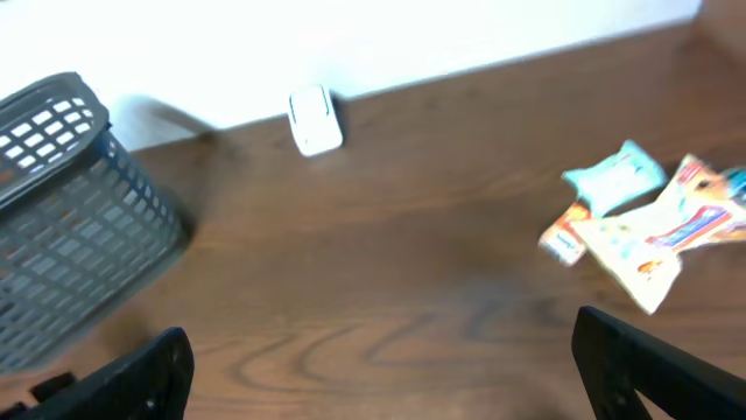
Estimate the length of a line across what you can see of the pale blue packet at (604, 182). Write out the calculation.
Physical size ≈ 12.1 cm
Opposite edges: (578, 196), (653, 158)
Apparent size = √((653 − 578)² + (196 − 158)²) = 84 px
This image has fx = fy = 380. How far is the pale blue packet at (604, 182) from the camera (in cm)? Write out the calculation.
Distance from the camera = focal length × physical size / apparent size = 380 × 12.1 / 84 = 54.7 cm
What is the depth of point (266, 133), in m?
0.855
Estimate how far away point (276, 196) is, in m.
0.724
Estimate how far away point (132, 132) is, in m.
0.897
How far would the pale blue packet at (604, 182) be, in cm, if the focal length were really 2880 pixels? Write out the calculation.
Distance from the camera = focal length × physical size / apparent size = 2880 × 12.1 / 84 = 414.9 cm
